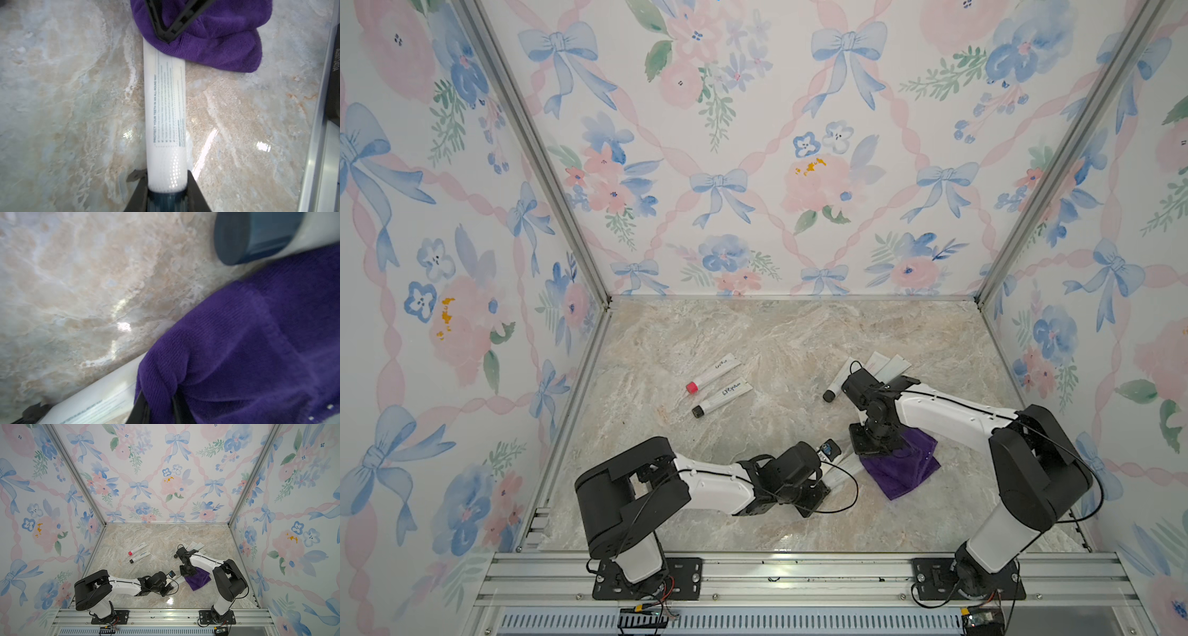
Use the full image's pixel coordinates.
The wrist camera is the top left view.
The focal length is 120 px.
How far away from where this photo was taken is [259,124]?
0.435 ft

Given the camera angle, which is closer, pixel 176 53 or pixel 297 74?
pixel 176 53

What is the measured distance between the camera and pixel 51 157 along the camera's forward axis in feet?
0.30

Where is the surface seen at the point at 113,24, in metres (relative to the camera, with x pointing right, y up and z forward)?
(-0.059, 0.083, 0.128)

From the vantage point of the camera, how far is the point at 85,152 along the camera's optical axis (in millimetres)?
95

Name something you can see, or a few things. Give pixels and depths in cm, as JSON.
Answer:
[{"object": "tube", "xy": [165, 110], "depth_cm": 9.1}, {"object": "cloth", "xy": [211, 36], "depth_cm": 12.4}]

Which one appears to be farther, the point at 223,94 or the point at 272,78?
the point at 272,78

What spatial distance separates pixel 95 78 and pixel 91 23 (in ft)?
0.20

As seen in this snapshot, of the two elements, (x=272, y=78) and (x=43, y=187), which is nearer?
(x=43, y=187)

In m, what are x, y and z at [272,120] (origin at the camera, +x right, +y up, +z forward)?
(0.119, -0.015, 0.137)

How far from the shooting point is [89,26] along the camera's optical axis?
0.12 meters

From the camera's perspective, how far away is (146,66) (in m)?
0.11

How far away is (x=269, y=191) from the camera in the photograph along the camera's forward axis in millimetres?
115

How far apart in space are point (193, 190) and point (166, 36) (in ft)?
0.37

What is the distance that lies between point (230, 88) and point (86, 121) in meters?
0.15

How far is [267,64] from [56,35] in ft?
0.80

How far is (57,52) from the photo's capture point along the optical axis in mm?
111

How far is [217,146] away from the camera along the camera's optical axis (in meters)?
0.12
